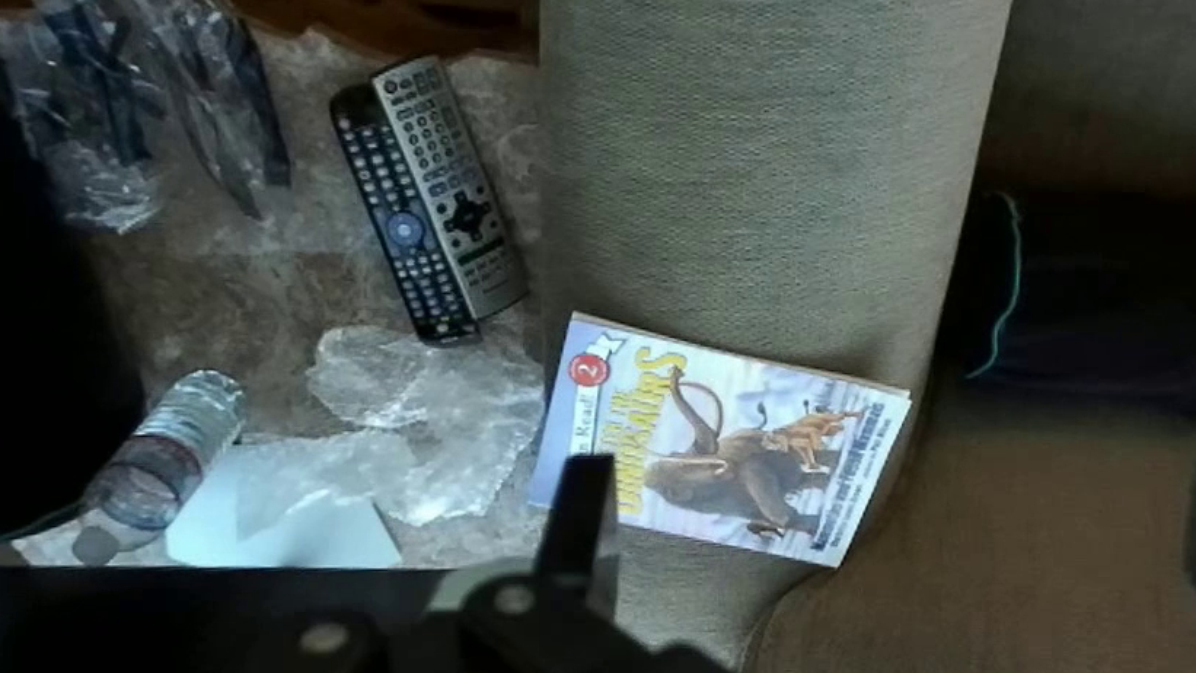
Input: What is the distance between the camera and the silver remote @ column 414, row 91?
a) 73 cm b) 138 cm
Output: a)
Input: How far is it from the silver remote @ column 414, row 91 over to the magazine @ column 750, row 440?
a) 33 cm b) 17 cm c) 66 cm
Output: a)
